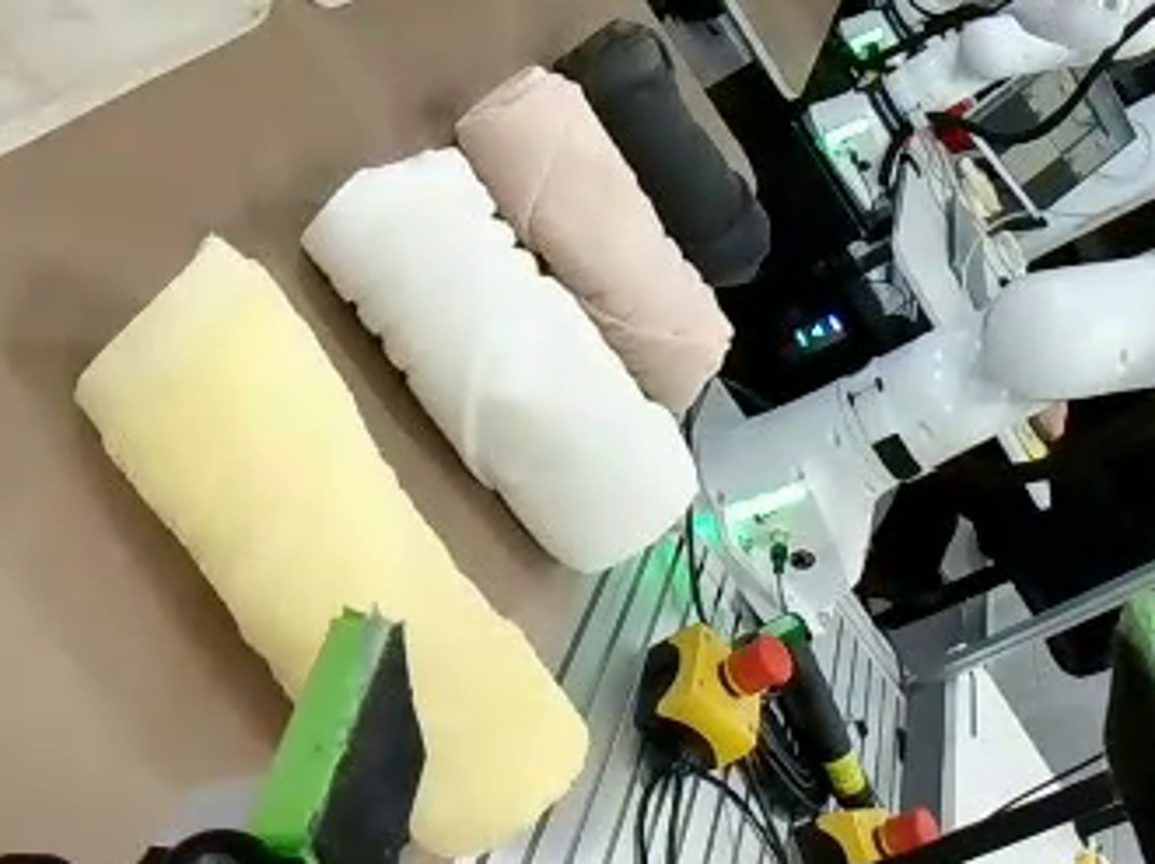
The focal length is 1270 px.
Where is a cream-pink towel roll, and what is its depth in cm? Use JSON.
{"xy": [558, 180], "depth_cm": 70.4}
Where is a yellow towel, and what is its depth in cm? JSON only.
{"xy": [225, 407], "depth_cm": 37.4}
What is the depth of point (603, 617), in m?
0.88
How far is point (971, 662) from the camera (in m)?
1.31
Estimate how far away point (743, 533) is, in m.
1.09
